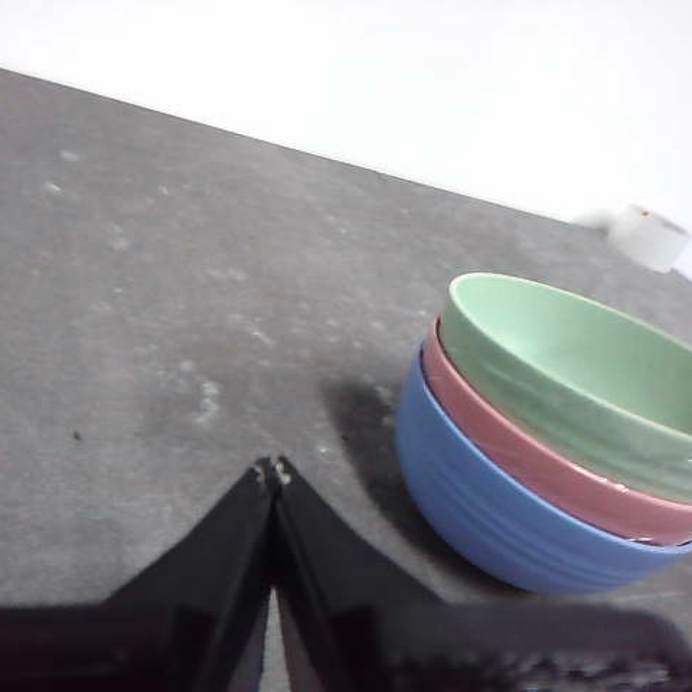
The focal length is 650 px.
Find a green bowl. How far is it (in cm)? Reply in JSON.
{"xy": [586, 368], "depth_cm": 36.0}
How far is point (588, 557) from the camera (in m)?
0.26
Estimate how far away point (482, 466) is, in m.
0.26
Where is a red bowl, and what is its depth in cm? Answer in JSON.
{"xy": [535, 459], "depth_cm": 24.9}
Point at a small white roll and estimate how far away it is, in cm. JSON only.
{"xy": [650, 235], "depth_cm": 99.9}
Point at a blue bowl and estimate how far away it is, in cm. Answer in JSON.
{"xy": [492, 498], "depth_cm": 26.4}
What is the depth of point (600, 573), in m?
0.27
